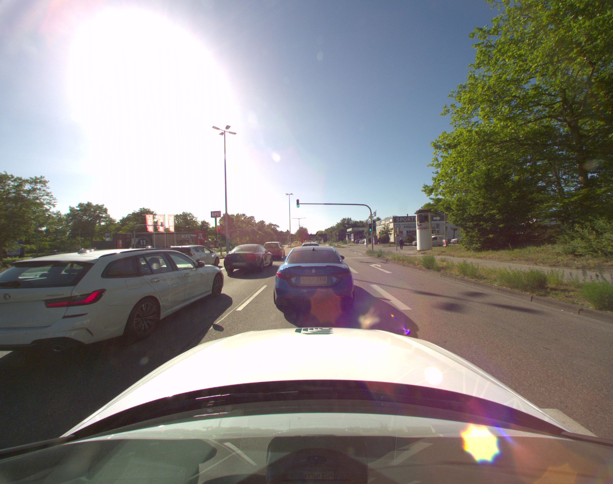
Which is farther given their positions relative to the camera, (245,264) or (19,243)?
(19,243)

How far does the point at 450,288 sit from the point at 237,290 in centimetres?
682

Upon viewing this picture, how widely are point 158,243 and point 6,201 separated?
175 ft

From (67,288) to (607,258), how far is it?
1463 centimetres

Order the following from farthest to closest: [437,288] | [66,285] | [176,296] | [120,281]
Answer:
[437,288] → [176,296] → [120,281] → [66,285]

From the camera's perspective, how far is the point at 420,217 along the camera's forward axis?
73.4 ft

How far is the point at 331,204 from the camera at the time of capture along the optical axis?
24.8m

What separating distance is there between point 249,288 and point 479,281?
763 cm

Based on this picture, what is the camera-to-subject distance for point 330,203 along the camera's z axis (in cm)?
2479

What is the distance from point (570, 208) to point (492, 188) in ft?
12.2

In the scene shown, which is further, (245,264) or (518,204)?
(518,204)

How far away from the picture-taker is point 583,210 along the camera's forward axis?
9686mm

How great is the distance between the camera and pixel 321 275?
4786 millimetres

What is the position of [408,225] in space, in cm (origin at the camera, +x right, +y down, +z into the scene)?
(2341, -369, 5496)

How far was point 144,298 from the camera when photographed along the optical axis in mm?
3749

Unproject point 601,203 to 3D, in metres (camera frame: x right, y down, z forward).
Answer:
(11.91, -1.52, 9.40)

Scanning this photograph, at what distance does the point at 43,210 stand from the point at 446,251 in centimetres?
3727

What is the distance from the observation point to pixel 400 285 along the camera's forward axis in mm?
7835

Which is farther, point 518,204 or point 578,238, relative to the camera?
point 518,204

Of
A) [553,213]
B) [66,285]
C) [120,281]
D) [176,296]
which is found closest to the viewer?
[66,285]

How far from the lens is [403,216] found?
54.8 meters

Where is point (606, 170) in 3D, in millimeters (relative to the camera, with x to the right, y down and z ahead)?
(12613, -2976, 9798)

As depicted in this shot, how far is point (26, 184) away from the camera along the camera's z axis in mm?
21171
